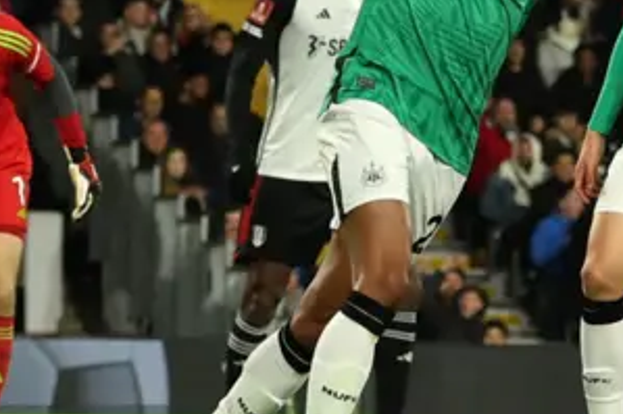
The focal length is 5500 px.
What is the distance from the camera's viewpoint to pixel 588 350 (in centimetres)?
1928

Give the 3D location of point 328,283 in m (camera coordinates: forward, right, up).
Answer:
(16.43, 0.05, -0.23)

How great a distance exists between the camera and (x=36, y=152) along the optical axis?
141 feet

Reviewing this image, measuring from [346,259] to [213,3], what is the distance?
130ft

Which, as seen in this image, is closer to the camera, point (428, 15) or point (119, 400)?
point (428, 15)

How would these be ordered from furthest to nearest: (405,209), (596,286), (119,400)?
(119,400) > (596,286) > (405,209)

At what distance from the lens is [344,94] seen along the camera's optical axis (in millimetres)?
16263

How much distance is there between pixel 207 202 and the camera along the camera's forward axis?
44.2m

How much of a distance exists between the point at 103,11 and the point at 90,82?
136 centimetres

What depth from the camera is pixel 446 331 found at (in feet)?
135

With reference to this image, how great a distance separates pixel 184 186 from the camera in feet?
143

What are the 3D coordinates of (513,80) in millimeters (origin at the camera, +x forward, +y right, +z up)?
(47542, 1747, 1099)

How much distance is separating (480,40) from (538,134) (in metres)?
29.1

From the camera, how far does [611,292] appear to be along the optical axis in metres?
19.0

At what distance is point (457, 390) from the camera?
39262mm

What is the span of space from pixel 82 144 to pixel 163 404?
15.7 meters

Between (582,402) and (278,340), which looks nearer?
(278,340)

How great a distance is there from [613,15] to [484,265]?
14.6 feet

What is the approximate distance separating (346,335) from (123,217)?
2755cm

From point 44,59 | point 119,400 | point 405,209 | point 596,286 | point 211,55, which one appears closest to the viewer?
point 405,209

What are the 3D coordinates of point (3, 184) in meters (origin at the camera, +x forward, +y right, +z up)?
(22.81, -1.28, 0.10)

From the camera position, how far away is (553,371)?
39.6 m

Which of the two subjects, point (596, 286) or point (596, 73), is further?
point (596, 73)
